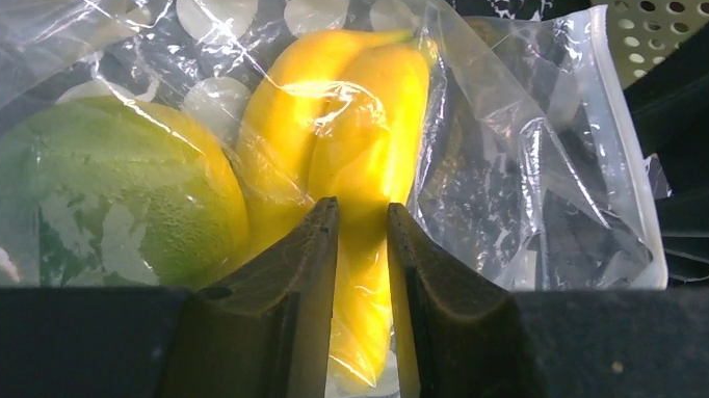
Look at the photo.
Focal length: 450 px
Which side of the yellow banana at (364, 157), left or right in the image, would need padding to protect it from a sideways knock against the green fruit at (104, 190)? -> left
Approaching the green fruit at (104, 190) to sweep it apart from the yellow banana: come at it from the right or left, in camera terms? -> right
